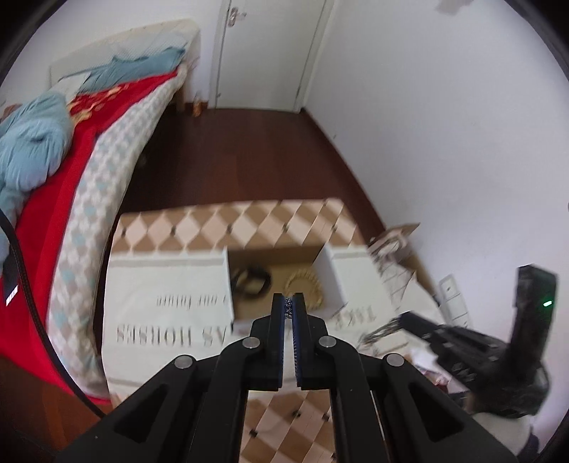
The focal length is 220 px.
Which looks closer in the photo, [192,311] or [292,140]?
[192,311]

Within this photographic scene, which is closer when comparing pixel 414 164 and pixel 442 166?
pixel 442 166

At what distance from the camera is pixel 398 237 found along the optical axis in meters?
0.787

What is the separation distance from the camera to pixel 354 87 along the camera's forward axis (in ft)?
3.887

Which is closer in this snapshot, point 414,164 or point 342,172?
point 414,164

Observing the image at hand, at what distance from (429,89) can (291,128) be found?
1.277 meters

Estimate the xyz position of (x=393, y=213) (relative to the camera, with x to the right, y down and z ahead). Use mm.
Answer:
(576, -148, 1069)

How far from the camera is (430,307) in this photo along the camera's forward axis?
715 millimetres

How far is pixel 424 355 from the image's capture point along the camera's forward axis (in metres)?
0.590

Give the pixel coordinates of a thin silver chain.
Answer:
(288, 305)

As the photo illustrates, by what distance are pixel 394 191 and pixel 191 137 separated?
1430 mm

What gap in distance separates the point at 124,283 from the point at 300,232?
384mm

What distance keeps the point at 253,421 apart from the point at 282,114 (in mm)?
2249

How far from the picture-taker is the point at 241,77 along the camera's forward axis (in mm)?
1577

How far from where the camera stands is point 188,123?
1524 mm

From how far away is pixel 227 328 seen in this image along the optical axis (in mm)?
331

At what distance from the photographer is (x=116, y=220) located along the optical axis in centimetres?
46.2

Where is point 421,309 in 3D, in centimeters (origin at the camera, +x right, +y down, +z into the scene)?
(52.8, 26.6, 70.5)
